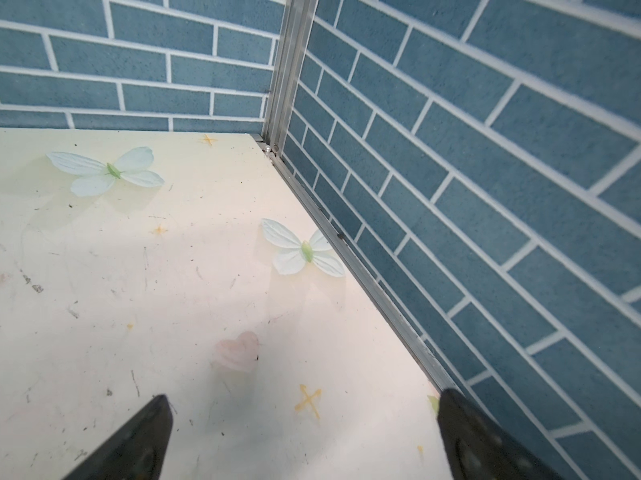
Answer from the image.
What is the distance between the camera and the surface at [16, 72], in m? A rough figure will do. about 0.29 m
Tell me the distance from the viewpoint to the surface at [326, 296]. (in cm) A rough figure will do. about 29 cm
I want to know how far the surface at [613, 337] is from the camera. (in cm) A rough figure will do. about 21 cm
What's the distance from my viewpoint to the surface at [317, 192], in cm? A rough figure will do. about 47 cm
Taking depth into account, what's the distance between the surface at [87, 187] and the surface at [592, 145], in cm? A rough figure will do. about 45 cm
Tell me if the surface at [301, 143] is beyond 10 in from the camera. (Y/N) Y
